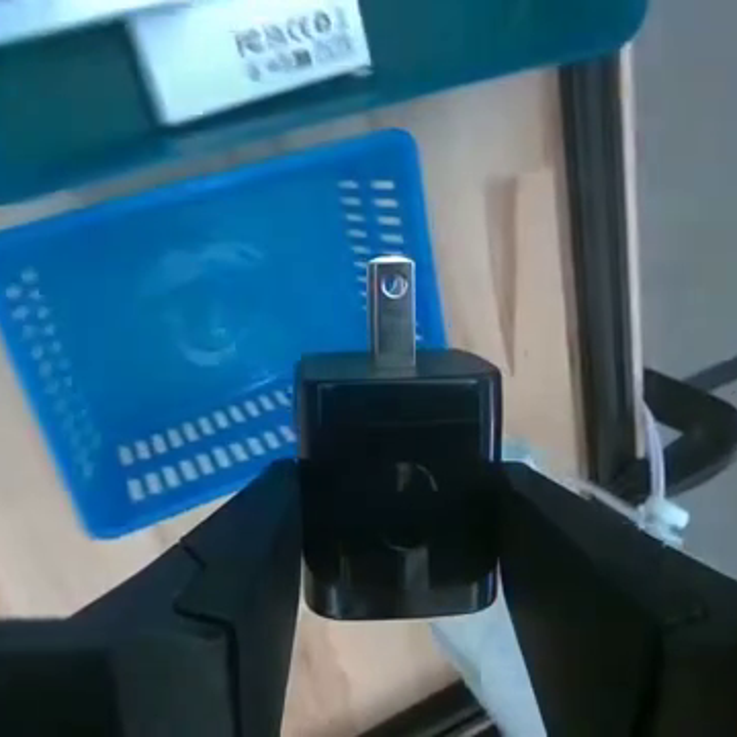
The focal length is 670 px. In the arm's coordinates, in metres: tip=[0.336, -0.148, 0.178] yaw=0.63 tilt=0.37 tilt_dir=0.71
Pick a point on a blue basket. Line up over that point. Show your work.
Blue basket: at (199, 326)
Spot straight below the gripper: (401, 487)
Gap right in the image ~ 0.000 m
Gap up in the image ~ -0.020 m (as if seen from straight overhead; perspective puts the point's pixel above the landing spot)
Image right, in the arm's axes = (cos(yaw), sin(yaw)) = (cos(0.63), sin(0.63)) = (0.808, 0.589)
Image up, in the arm's axes = (-sin(yaw), cos(yaw)) = (-0.589, 0.808)
Move = gap right * image right + gap up * image up = 0.000 * (0.808, 0.589) + (-0.020) * (-0.589, 0.808) = (0.012, -0.016) m
New position = tip + move = (0.336, -0.148) + (0.012, -0.016) = (0.348, -0.164) m
Distance to move = sqrt(0.012**2 + (-0.016)**2) = 0.02000 m
Lined up before moving (within 0.02 m)? 0.02000 >= 0.02, so no
